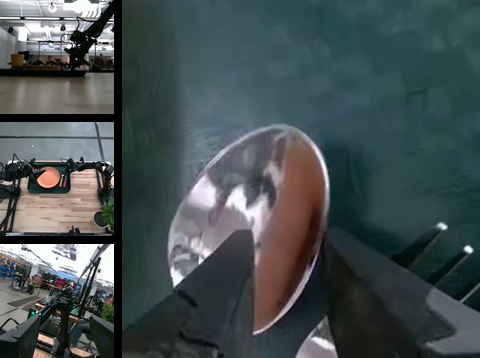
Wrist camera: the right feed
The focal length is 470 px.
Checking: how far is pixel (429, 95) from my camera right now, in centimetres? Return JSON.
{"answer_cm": 12.0}
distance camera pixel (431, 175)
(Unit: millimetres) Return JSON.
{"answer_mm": 119}
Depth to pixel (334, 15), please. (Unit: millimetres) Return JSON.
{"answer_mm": 129}
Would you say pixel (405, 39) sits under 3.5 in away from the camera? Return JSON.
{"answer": false}
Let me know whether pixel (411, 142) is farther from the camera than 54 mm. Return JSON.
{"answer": true}
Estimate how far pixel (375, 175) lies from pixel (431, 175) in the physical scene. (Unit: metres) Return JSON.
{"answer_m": 0.014}
